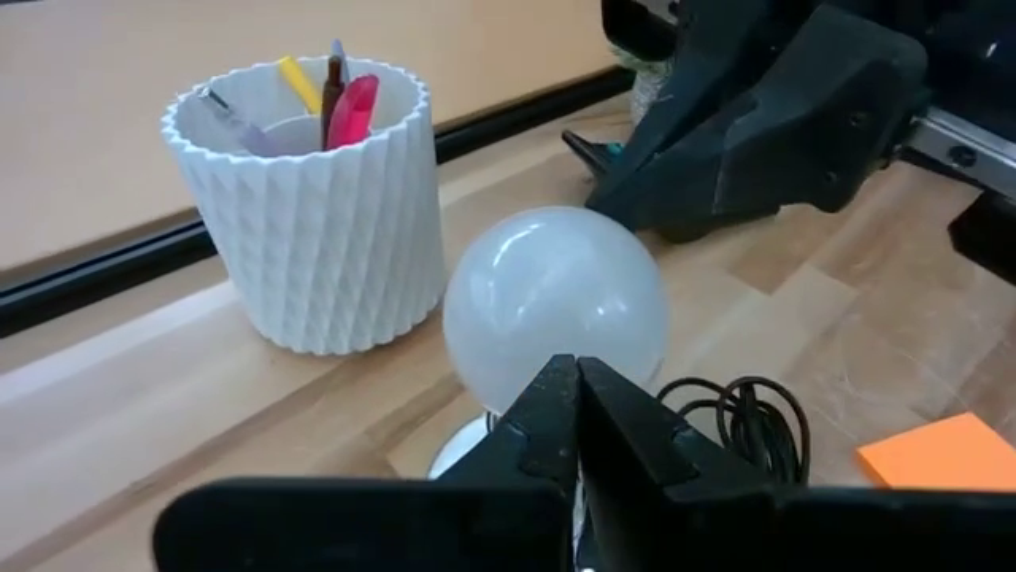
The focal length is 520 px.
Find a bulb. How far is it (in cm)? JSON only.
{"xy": [556, 286], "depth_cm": 12.5}
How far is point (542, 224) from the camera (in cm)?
13.3
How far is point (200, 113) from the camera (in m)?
0.239
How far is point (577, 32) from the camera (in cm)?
75.3
